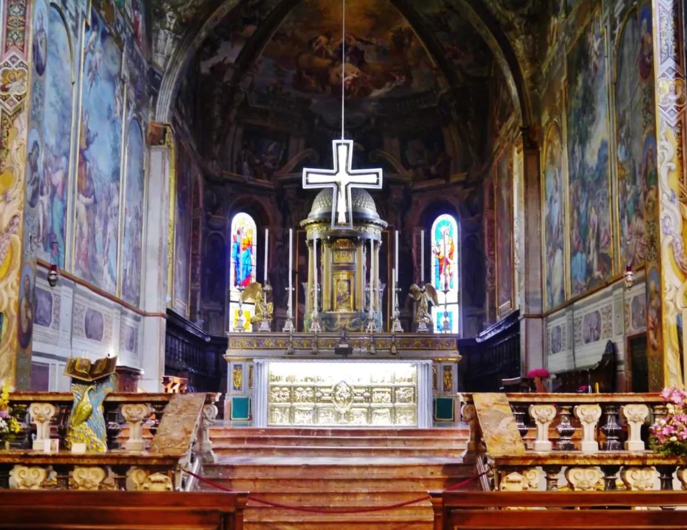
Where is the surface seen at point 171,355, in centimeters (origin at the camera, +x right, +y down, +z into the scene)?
(-414, 218, 2100)

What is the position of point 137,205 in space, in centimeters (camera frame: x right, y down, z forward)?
(-447, -130, 1895)

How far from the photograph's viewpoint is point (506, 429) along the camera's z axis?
31.5 feet

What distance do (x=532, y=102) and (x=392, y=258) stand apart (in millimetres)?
7844

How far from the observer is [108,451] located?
9492 mm

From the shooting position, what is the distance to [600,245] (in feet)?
50.0

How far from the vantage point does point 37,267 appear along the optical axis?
495 inches

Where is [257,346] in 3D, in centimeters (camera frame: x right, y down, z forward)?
(-167, 159, 1705)

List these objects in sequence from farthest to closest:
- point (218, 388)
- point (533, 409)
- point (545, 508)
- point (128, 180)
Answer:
point (218, 388) > point (128, 180) > point (533, 409) > point (545, 508)

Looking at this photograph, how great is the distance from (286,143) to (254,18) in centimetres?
455

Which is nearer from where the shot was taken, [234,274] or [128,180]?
[128,180]

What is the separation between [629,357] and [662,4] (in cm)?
523

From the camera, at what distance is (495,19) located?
20734 mm

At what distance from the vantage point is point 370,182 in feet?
59.3

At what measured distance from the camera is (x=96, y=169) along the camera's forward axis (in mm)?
15641

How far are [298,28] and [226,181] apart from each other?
16.4 feet

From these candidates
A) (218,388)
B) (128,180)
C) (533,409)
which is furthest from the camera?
(218,388)

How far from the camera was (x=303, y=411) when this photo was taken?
1587cm

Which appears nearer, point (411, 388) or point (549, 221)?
point (411, 388)

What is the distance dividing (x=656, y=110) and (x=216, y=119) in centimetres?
1579

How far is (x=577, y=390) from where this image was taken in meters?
15.1

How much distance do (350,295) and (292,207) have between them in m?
8.65

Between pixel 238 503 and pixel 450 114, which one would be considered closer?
pixel 238 503
